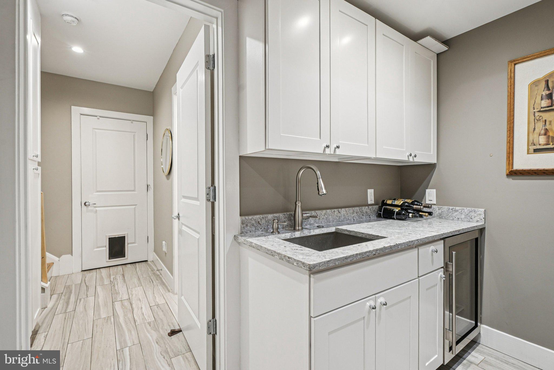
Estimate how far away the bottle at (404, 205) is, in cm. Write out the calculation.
Opposite edges: (381, 202), (422, 205)
Physical span ≈ 33.0 cm
Apparent span = √((422 − 381)² + (205 − 202)²) = 41 px
Focal length ≈ 250 px
Depth = focal length × physical span ÷ apparent span = 250 × 33.0 ÷ 41 = 201.2 cm
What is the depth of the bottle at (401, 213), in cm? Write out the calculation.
Opposite edges: (378, 211), (420, 217)
Physical span ≈ 35.0 cm
Apparent span = √((420 − 378)² + (217 − 211)²) = 42 px
Depth = focal length × physical span ÷ apparent span = 250 × 35.0 ÷ 42 = 208.3 cm
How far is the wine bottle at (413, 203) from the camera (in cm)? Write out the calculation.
Opposite edges: (395, 198), (430, 208)
Physical span ≈ 30.0 cm
Apparent span = √((430 − 395)² + (208 − 198)²) = 36 px
Depth = focal length × physical span ÷ apparent span = 250 × 30.0 ÷ 36 = 208.3 cm
